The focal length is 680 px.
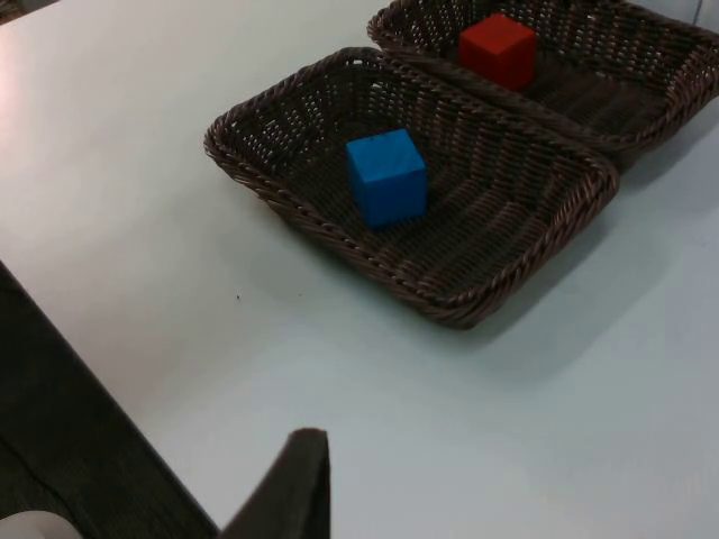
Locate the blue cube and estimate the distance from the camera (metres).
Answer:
[388,175], 0.508 metres

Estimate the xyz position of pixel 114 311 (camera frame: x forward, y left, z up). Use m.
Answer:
(0.521, 0.184, -0.017)

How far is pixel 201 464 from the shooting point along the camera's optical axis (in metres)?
0.431

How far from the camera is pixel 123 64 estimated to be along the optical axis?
29.74 inches

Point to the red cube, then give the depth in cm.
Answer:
(497, 47), 59.9 cm

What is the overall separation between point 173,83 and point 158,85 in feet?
0.050

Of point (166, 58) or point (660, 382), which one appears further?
point (166, 58)

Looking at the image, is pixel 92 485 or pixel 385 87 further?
pixel 92 485

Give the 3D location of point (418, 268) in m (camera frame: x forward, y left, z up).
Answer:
(0.511, -0.045, 0.015)

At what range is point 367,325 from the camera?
49.5cm

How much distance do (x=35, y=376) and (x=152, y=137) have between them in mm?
896

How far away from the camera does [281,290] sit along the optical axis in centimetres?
52.3

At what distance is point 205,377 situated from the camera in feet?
1.557

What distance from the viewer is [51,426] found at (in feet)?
4.265

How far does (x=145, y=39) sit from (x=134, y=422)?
1.674ft

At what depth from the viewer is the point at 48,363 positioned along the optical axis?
1.390 m

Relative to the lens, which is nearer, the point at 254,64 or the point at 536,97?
the point at 536,97

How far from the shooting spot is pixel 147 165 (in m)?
0.636

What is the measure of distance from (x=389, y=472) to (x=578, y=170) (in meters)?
0.260
